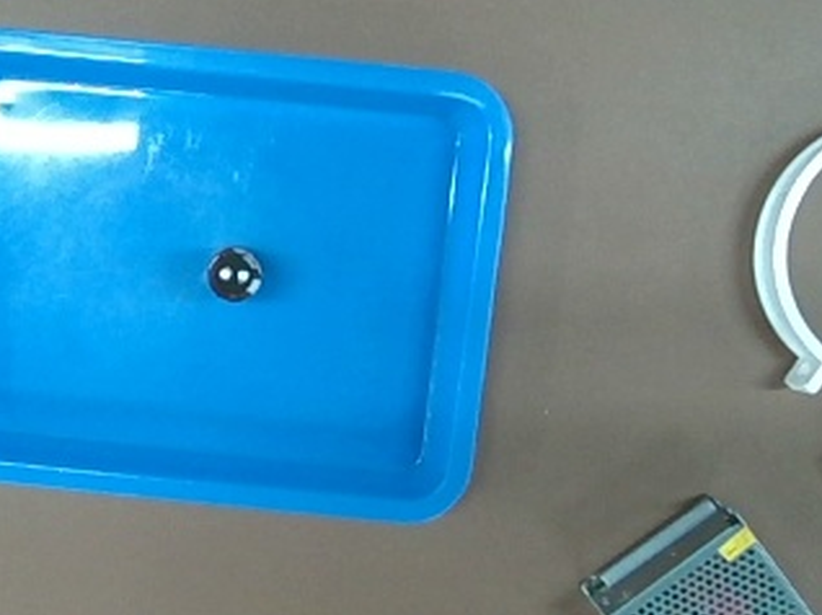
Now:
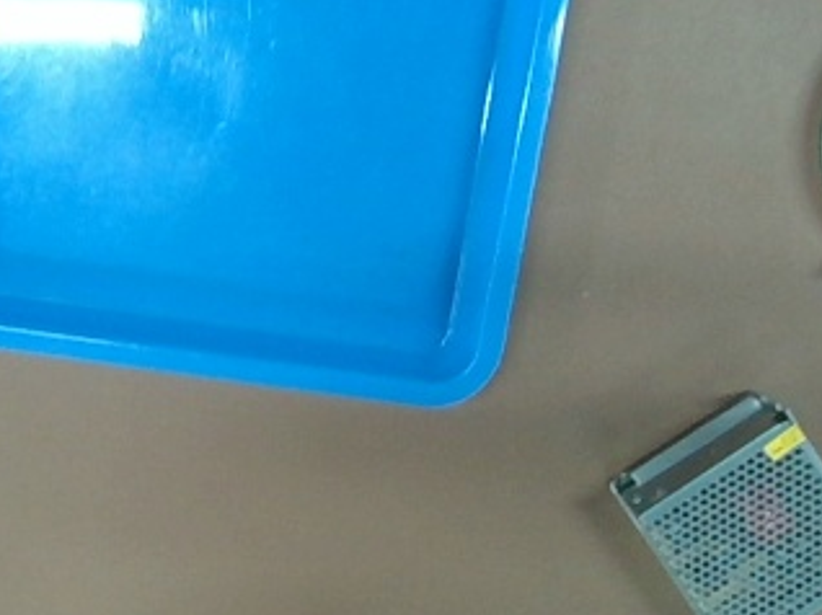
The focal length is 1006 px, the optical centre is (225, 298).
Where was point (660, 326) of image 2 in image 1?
[617, 439]
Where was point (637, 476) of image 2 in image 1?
[606, 579]
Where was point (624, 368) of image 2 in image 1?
[586, 478]
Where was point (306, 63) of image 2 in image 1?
[281, 215]
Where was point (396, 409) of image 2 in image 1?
[378, 524]
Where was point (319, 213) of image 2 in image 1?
[298, 348]
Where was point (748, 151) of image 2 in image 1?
[685, 277]
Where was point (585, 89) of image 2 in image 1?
[533, 227]
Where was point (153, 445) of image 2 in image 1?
[156, 566]
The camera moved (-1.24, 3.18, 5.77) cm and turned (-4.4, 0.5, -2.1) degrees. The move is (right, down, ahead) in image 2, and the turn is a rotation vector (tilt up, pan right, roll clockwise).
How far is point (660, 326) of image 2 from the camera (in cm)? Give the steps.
Same point in image 1: (617, 439)
Lens distortion: small
Corrected for the turn = (617, 439) rotated by (4.4, -0.5, 2.1) degrees = (600, 374)
Parallax in x = 600 - 660 = -60 px
Pixels from centre = 600 - 225 = 375 px
Depth = (focal length × move right - pixels from centre × move ahead) / parallax = (1006 × (-1.24) - 375 × 5.77) / (-60) = (-1247.44 - 2163.75) / (-60) = -3411.19 / (-60) = 56.9 cm
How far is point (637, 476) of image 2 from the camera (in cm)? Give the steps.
Same point in image 1: (606, 579)
Lens distortion: small
Corrected for the turn = (606, 579) rotated by (4.4, -0.5, 2.1) degrees = (580, 510)
Parallax in x = 580 - 637 = -57 px
Pixels from centre = 580 - 225 = 355 px
Depth = (focal length × move right - pixels from centre × move ahead) / parallax = (1006 × (-1.24) - 355 × 5.77) / (-57) = (-1247.44 - 2048.35) / (-57) = -3295.79 / (-57) = 57.8 cm
